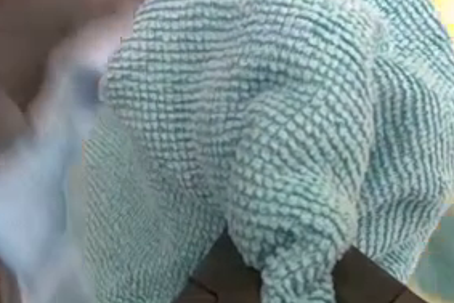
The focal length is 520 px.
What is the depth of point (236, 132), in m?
0.098
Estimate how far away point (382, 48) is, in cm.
10.5
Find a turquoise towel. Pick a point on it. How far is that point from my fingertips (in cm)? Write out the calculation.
Where the fingertips would meet: at (288, 238), depth ≈ 10.9 cm
Turquoise towel: at (291, 129), depth ≈ 9.1 cm
Forward = object depth - fingertip depth = 9.1 - 10.9 = -1.8 cm
Right of the fingertips ≈ -0.1 cm
Down from the fingertips ≈ -2.2 cm
Total distance = sqrt(forward^2 + right^2 + down^2) = sqrt((-1.8)^2 + (-0.1)^2 + (-2.2)^2) = 2.8 cm
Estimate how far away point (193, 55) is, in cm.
10.9
